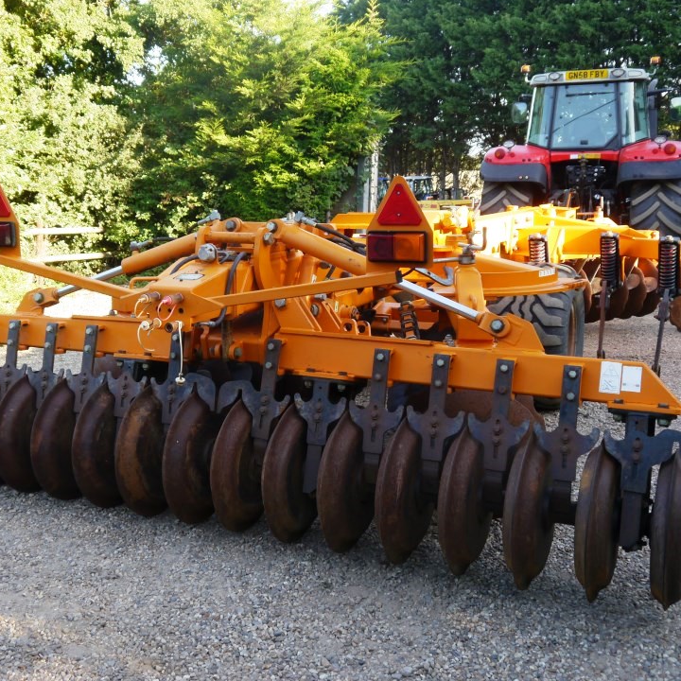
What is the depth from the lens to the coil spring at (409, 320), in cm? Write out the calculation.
Edges: (406, 301), (411, 339)
Real size across the view ≈ 20.0 cm
Size in pixels = √((411 − 406)² + (339 − 301)²) = 38 px
Focal length ≈ 900 px
Distance from the camera = focal length × real size ÷ size in pixels = 900 × 20.0 ÷ 38 = 473.7 cm
